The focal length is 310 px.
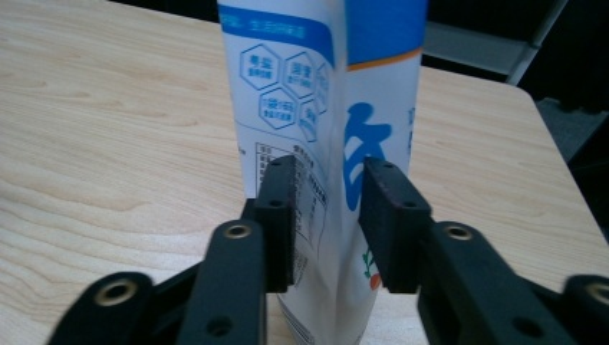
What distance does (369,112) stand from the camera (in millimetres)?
87

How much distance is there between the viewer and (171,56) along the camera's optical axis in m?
0.379

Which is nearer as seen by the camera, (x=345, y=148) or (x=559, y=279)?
(x=345, y=148)

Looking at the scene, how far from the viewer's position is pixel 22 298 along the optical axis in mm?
165

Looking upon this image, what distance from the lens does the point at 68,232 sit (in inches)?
7.70

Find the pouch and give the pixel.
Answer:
(326, 108)

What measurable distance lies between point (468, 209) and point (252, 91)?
0.696 feet

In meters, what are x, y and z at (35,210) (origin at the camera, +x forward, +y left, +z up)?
(0.204, 0.177, -0.025)

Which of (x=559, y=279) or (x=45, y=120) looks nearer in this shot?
(x=559, y=279)

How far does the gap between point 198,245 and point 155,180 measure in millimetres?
69

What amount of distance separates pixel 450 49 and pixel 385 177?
5.132 feet

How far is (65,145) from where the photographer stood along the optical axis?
25.1 centimetres

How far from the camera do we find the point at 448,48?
1.399 metres

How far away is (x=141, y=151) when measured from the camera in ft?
0.833

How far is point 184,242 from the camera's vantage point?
0.199 m

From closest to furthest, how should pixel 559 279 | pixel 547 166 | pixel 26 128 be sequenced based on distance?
pixel 559 279
pixel 26 128
pixel 547 166

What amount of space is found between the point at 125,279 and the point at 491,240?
0.775 feet

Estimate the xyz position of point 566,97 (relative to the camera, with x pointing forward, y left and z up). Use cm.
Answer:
(156.6, -132.8, 38.0)
